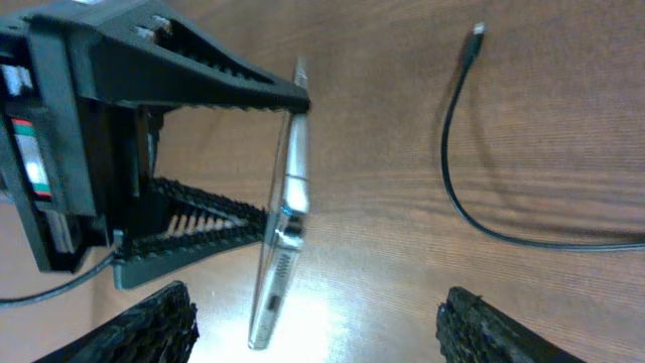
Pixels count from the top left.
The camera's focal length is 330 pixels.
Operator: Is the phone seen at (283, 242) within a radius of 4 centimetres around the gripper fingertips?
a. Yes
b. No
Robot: a
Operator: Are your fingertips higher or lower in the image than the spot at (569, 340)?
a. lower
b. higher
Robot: b
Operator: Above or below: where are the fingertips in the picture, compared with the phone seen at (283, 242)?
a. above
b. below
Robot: b
